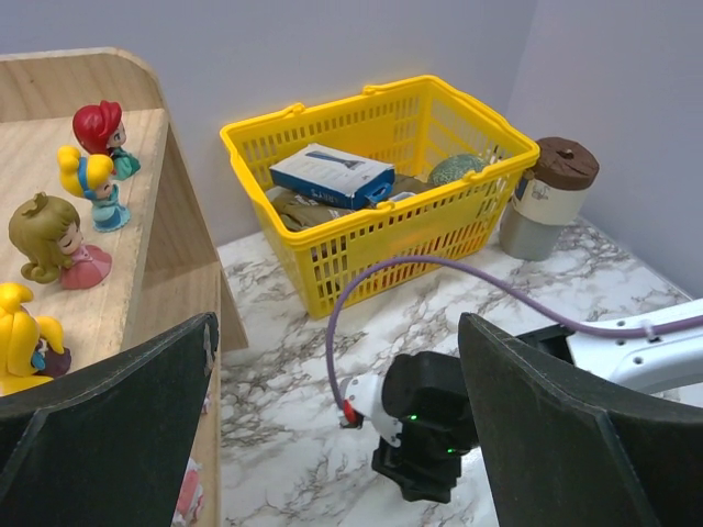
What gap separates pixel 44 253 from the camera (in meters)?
0.231

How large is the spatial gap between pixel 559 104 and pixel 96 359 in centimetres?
100.4

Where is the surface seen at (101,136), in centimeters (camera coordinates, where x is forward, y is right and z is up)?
(30.0, -17.8, 9.3)

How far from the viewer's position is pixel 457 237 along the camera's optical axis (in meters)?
0.775

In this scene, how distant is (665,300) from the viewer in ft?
2.575

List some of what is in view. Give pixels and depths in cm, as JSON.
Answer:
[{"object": "red-haired toy", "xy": [100, 123], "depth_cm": 30.0}]

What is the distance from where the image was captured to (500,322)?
2.476 ft

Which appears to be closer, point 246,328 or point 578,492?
point 578,492

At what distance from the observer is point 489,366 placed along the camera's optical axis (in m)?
0.116

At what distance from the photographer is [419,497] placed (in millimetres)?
506

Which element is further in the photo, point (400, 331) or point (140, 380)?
point (400, 331)

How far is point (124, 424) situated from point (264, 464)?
1.848 ft

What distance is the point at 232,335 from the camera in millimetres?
689

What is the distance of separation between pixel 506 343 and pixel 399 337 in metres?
0.633

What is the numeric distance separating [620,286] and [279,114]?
707mm

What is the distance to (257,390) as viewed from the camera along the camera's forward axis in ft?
2.200

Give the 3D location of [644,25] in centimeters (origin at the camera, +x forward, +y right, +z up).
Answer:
(72.9, 49.6, 41.6)

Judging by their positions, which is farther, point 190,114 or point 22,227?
point 190,114
